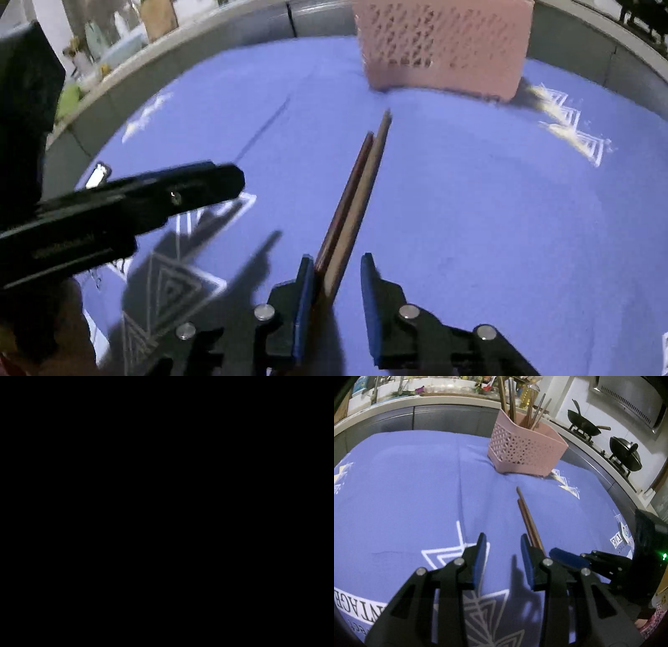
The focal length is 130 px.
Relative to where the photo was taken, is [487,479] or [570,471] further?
[570,471]

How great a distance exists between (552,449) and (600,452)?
66.5cm

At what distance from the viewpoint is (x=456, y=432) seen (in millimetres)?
587

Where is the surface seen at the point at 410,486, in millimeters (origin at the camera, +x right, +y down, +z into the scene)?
(-144, -34, 161)

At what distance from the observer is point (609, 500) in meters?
0.452

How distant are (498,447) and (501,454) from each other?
0.021 metres

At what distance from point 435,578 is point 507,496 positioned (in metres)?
0.176

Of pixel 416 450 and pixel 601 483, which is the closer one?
pixel 416 450

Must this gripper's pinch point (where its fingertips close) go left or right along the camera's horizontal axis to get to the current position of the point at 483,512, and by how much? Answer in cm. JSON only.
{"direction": "left", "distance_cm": 2.8}

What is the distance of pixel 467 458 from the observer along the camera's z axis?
25.2 cm

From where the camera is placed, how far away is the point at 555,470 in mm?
380

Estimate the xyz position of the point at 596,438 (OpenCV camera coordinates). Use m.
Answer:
(0.880, -0.658, 0.840)

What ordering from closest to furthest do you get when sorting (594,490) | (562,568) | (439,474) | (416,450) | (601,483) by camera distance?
(562,568), (439,474), (416,450), (594,490), (601,483)

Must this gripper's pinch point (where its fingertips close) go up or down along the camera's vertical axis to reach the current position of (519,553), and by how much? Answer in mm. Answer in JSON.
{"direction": "down", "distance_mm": 25}

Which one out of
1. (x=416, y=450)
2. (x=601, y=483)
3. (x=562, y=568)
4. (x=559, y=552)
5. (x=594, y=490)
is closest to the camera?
(x=562, y=568)

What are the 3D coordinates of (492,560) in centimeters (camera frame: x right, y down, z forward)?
(-1.2, 6.3, 14.4)

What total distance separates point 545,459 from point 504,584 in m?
0.259

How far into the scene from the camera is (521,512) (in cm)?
20.8

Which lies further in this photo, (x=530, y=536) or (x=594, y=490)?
(x=594, y=490)

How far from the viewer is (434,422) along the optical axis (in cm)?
45.7

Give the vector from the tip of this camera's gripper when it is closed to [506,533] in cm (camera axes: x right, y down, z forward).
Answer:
(0.5, -0.1, 4.4)

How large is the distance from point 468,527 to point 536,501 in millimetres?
140

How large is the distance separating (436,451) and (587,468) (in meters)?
0.753

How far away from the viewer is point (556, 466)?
1.377 ft

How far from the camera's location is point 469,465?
23.8 cm

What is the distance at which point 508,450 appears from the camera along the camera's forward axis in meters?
0.218

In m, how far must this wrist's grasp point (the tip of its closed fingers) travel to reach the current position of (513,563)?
0.042
